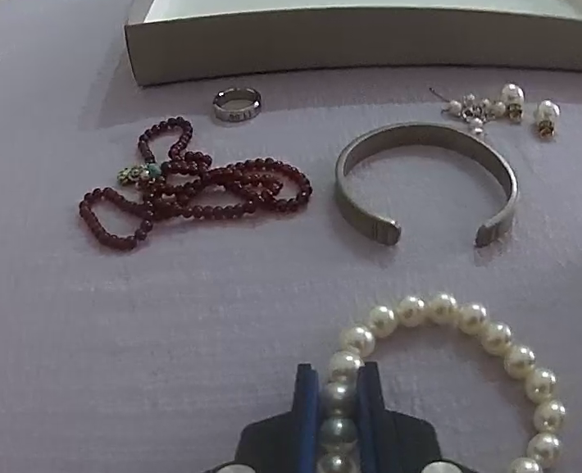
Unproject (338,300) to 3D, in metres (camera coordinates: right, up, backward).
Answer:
(0.014, -0.019, -0.149)

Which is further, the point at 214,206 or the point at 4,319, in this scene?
the point at 214,206

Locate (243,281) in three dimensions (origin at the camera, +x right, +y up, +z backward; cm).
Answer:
(-1.5, -1.4, -15.5)

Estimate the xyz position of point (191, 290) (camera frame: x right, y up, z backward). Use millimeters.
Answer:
(-31, -17, -154)

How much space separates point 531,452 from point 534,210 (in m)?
0.096

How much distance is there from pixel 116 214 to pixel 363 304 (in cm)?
9.6

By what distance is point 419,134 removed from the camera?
0.650 ft

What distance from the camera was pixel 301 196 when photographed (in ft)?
0.581

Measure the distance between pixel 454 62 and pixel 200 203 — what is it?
0.158 m

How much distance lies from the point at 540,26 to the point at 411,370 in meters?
0.207

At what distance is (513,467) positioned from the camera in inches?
4.14

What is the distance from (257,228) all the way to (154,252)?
3.6 cm

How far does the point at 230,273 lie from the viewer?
6.21 inches

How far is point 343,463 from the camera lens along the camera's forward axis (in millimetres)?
109

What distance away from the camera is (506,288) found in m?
0.149

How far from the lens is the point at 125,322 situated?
0.146 m

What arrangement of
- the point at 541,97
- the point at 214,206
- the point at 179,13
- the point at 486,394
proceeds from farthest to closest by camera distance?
the point at 179,13 → the point at 541,97 → the point at 214,206 → the point at 486,394

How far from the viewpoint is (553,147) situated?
0.654 feet

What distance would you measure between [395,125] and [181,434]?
140 mm

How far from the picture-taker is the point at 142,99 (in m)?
0.235

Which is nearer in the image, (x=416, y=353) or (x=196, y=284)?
(x=416, y=353)

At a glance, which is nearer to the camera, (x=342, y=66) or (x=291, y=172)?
(x=291, y=172)

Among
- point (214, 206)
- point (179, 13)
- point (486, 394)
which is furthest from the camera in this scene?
point (179, 13)
